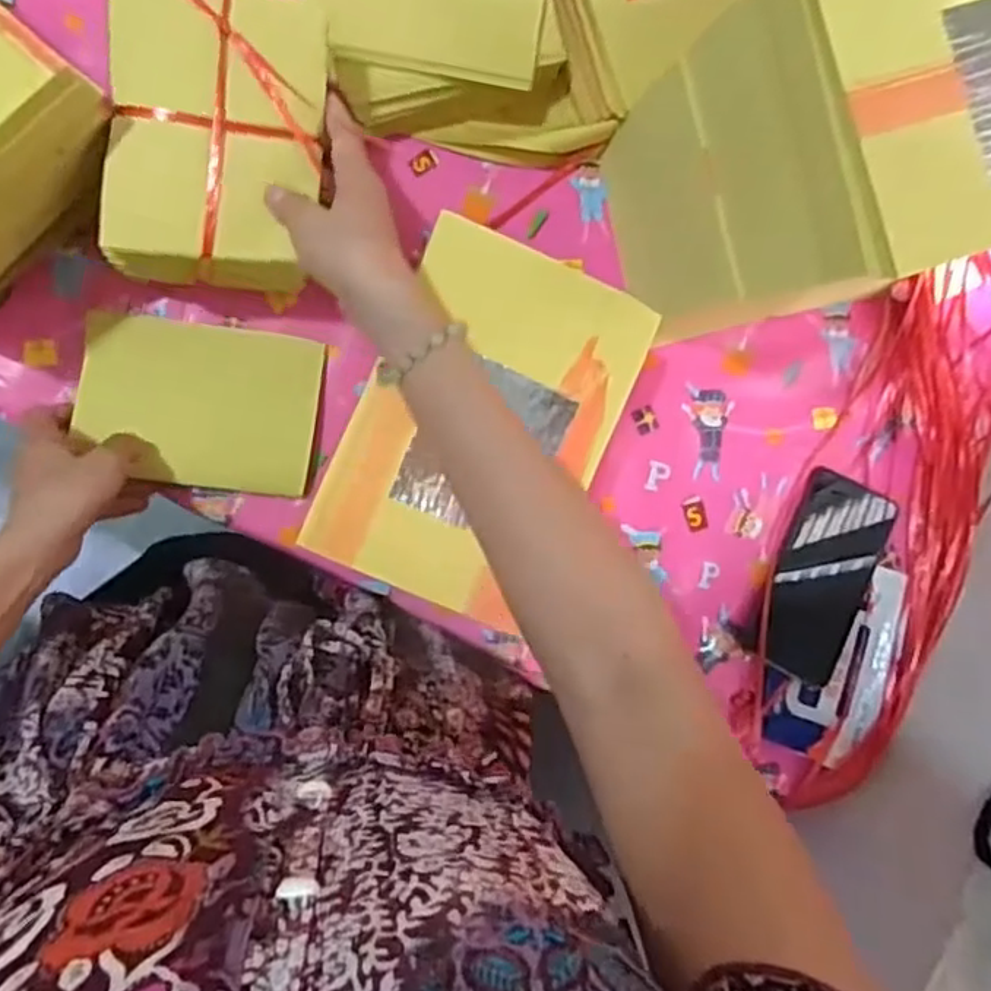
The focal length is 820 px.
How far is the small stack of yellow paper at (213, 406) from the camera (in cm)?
59.9
